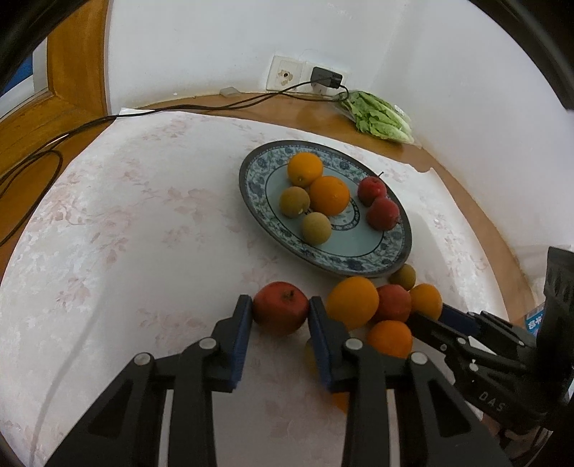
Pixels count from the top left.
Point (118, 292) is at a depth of 4 inches.
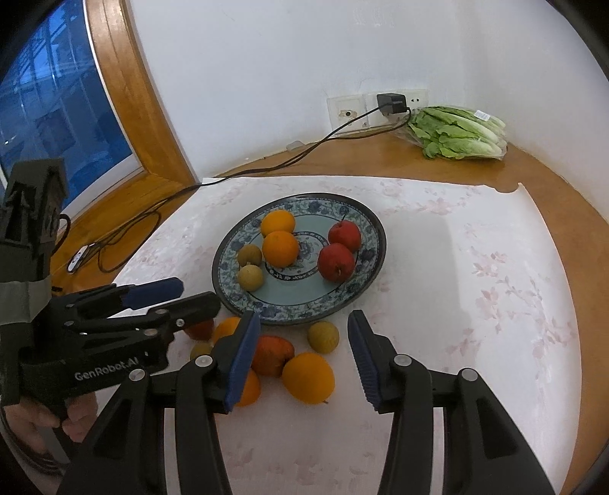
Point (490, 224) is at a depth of 8 inches.
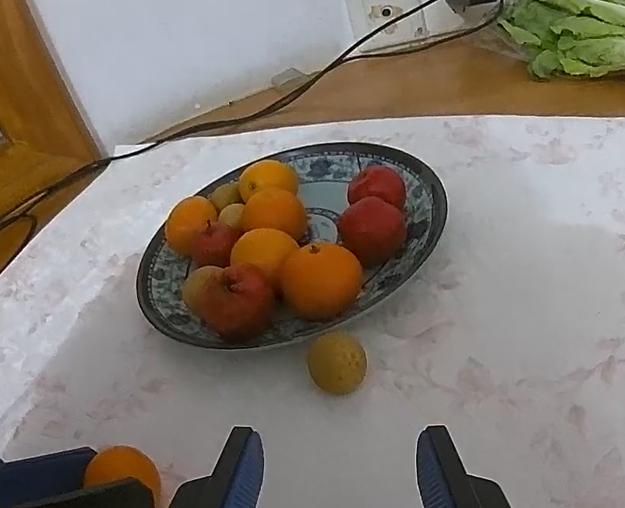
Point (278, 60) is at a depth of 21 inches.
